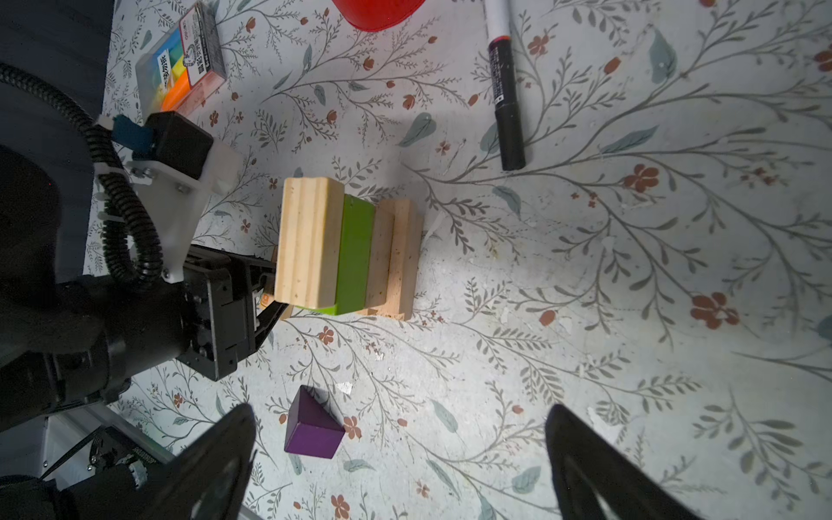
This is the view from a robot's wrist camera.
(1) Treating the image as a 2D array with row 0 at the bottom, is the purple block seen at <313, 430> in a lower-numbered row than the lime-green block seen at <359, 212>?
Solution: yes
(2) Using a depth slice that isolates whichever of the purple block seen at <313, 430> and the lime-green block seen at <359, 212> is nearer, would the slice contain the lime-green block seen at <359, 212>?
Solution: yes
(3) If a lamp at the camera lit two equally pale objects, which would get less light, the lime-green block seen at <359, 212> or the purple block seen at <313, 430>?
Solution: the purple block
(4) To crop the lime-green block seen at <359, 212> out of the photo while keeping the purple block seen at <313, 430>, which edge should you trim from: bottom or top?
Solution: top
